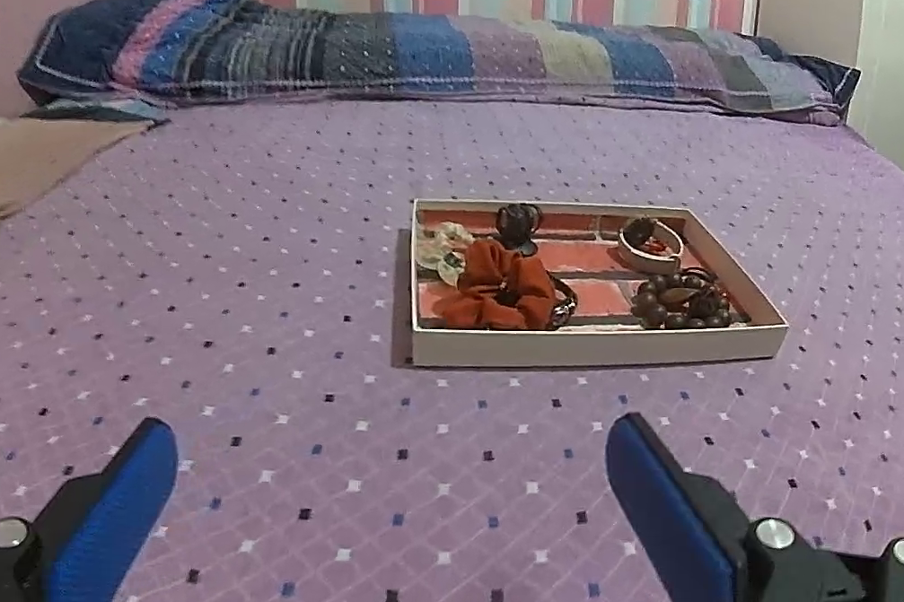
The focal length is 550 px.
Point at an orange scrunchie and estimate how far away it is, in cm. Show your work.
Position in the image: (494, 272)
Opposite edges: (459, 278), (551, 315)
Span in pixels = √((551 − 459)² + (315 − 278)²) = 99 px
Actual span ≈ 8.2 cm
Depth = focal length × actual span / span in pixels = 550 × 8.2 / 99 = 45.6 cm
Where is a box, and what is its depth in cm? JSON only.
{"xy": [574, 235], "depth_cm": 60.7}
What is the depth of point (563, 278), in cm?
52.6
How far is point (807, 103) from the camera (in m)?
1.15
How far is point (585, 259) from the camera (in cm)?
55.9
